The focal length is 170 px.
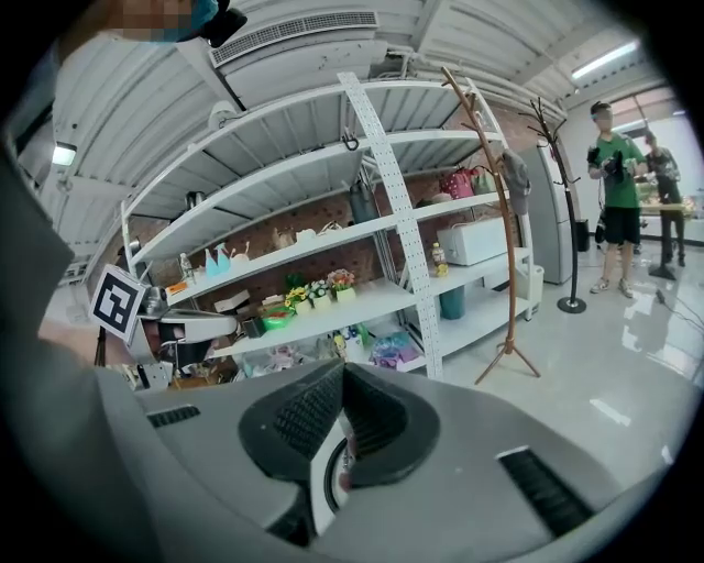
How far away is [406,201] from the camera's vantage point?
756 millimetres

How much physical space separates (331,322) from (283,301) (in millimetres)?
617

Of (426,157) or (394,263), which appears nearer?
(426,157)

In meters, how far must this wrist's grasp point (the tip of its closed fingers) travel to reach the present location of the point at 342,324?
0.774

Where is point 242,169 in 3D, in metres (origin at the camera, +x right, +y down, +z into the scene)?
(-0.900, -0.957, 1.108)

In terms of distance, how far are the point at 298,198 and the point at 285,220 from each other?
0.840 feet

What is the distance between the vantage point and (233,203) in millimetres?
866

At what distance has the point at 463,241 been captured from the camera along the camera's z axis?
35.11 inches

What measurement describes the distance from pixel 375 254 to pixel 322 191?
69.1 cm

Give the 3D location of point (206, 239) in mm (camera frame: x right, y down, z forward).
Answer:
(-1273, -391, 1195)

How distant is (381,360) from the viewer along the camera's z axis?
992mm

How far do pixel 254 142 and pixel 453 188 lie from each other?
138.2 centimetres

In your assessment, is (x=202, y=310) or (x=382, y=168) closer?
(x=382, y=168)

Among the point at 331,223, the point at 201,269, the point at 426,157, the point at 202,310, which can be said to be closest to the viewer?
the point at 331,223

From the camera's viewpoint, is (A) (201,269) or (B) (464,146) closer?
(B) (464,146)

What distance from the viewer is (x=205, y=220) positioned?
844 mm

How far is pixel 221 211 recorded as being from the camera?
0.857 meters

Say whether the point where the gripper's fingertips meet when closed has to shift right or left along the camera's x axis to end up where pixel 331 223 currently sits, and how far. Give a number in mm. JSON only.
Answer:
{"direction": "left", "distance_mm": 88}

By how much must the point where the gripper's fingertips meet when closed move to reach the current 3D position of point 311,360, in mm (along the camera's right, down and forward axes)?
(-276, 535, 1081)

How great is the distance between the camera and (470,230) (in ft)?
2.881

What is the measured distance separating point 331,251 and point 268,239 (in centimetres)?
57.8

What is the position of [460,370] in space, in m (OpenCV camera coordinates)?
(0.741, 0.581, 0.917)

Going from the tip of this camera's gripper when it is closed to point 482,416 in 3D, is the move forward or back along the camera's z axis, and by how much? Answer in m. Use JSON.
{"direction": "back", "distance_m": 0.058}

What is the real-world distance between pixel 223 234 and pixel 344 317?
133.1 centimetres

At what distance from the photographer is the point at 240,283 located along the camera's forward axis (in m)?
1.451

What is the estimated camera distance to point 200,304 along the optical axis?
145.2 cm

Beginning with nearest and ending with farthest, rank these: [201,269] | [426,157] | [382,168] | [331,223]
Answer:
[382,168] → [331,223] → [426,157] → [201,269]
